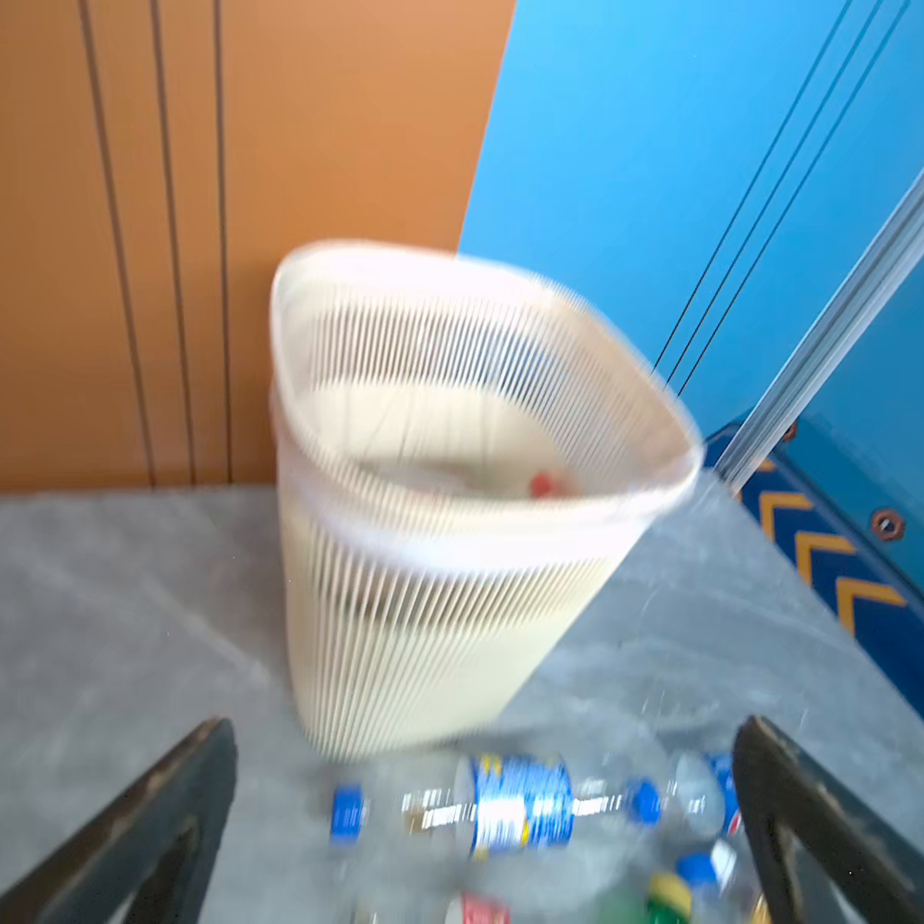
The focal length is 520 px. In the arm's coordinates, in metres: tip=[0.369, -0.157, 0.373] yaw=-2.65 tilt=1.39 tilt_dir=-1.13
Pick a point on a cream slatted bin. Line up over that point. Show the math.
Cream slatted bin: pixel (455, 383)
Where the gripper would land: below the picture
Offset right in the picture ≈ 0.019 m
Offset up in the picture ≈ 0.365 m
Picture right, in the arm's axes = (cos(yaw), sin(yaw)) = (cos(-2.65), sin(-2.65)) = (-0.882, -0.472)
Picture up, in the arm's axes = (-sin(yaw), cos(yaw)) = (0.472, -0.882)
Move = offset right * picture right + offset up * picture up = 0.019 * (-0.882, -0.472) + 0.365 * (0.472, -0.882) = (0.156, -0.331) m
Target = tip + move = (0.369, -0.157) + (0.156, -0.331) = (0.525, -0.488) m
Length of the move = sqrt(0.156^2 + (-0.331)^2) = 0.366 m
Lined up already (within 0.02 m)? 0.366 >= 0.02, so no
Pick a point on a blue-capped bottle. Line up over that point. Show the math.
Blue-capped bottle: pixel (440, 803)
Where the gripper would land: below the picture
Offset right in the picture ≈ 0.070 m
Offset up in the picture ≈ 0.122 m
Picture right, in the arm's axes = (cos(yaw), sin(yaw)) = (cos(-2.65), sin(-2.65)) = (-0.882, -0.472)
Picture up, in the arm's axes = (-sin(yaw), cos(yaw)) = (0.472, -0.882)
Move = offset right * picture right + offset up * picture up = 0.070 * (-0.882, -0.472) + 0.122 * (0.472, -0.882) = (-0.004, -0.141) m
Target = tip + move = (0.369, -0.157) + (-0.004, -0.141) = (0.365, -0.298) m
Length of the move = sqrt((-0.004)^2 + (-0.141)^2) = 0.141 m
Lined up already (within 0.02 m)? 0.141 >= 0.02, so no
